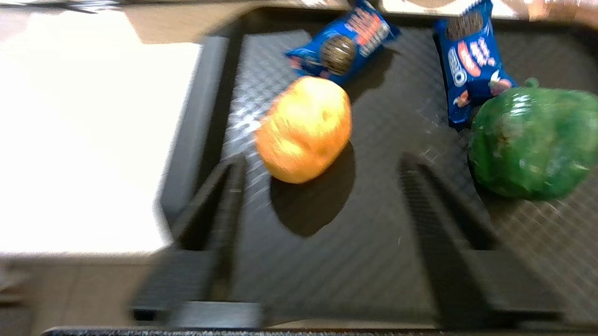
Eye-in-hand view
Please determine how far apart point (501, 88) and the glossy green pepper @ (533, 142) are.
~6.7 cm

Which has more distance from the camera: the glossy green pepper @ (533, 142) or point (70, 17)?
Point (70, 17)

Report the depth value at the black tray @ (355, 261).
~22.9 cm

As seen in the photo, which lies farther from the camera: point (354, 30) or point (578, 105)?
Point (354, 30)

whats closer to the camera point (501, 88) or point (43, 51)
Point (501, 88)

Range to point (560, 213)?
~23.8 cm

Tell me the distance between the camera and point (341, 121).
~21.8 cm

